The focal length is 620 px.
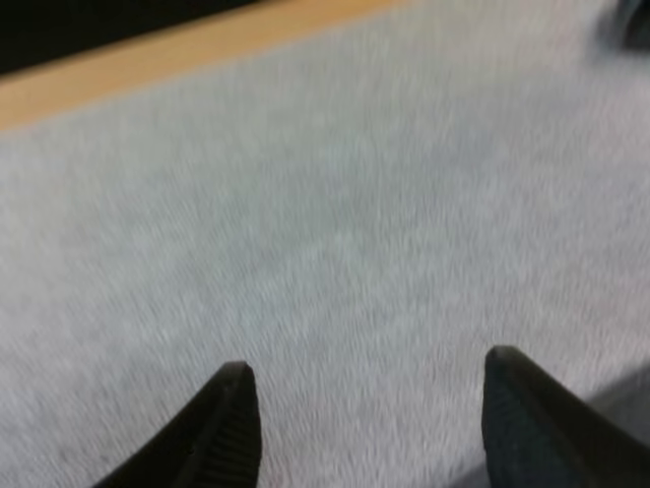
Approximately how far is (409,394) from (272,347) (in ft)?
0.19

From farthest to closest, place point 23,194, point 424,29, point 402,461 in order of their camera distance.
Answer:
point 424,29
point 23,194
point 402,461

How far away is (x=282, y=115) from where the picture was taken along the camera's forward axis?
0.31 m

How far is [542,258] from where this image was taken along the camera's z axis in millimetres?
269

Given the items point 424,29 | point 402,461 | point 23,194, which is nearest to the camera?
point 402,461

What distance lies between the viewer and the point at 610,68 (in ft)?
1.11

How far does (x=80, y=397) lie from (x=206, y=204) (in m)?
0.10

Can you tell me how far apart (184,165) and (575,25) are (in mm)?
232

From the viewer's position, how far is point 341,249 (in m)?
0.27

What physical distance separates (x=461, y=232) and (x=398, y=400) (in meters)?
0.08

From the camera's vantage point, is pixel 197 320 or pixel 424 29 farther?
pixel 424 29

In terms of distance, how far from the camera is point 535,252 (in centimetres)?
27.1

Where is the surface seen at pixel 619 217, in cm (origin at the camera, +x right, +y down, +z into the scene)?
(12.9, -1.8, 28.6)

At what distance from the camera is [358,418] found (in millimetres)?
235

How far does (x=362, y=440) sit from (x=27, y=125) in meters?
0.22

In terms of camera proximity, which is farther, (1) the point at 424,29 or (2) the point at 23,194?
(1) the point at 424,29

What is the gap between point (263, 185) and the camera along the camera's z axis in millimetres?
287

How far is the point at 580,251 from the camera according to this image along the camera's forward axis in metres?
0.27

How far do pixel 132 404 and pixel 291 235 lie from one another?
0.10 meters

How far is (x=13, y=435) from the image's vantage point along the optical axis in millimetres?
228

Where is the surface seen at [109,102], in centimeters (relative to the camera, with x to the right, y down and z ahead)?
(-11.6, -7.8, 31.5)

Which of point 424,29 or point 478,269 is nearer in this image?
point 478,269

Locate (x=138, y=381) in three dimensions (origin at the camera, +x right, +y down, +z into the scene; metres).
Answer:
(-0.077, 0.048, 0.239)
